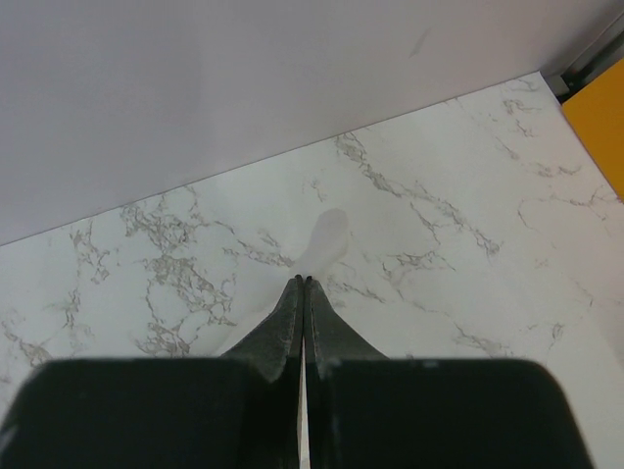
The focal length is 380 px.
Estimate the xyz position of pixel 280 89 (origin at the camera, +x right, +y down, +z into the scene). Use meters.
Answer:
(-0.019, -0.085, 0.226)

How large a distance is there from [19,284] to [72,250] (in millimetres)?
38

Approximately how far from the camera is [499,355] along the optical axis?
26.4 cm

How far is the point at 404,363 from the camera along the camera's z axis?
3.4 centimetres

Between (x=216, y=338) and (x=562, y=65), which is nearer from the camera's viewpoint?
(x=216, y=338)

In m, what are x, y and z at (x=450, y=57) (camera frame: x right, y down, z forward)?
(0.097, -0.124, 0.267)

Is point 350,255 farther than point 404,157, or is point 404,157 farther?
point 404,157

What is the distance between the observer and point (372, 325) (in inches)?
10.36

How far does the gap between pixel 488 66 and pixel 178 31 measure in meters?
0.244

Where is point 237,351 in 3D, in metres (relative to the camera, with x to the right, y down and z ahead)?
(-0.016, 0.025, 0.082)

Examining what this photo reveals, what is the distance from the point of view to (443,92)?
0.311m

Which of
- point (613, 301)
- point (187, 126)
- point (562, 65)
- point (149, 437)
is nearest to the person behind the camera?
point (149, 437)

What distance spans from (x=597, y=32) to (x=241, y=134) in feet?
1.001

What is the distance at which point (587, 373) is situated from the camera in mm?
266

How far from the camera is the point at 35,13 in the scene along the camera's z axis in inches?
5.22

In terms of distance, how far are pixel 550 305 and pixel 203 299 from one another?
249 millimetres

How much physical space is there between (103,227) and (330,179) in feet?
0.550

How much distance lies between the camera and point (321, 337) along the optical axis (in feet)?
0.292

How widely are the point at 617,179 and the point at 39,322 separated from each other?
0.441 metres

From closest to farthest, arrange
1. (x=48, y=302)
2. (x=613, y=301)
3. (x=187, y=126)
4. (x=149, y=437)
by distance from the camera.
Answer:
(x=149, y=437) → (x=187, y=126) → (x=48, y=302) → (x=613, y=301)

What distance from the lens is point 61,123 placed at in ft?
0.597

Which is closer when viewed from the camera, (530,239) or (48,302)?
(48,302)

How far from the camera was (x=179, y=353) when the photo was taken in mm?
246
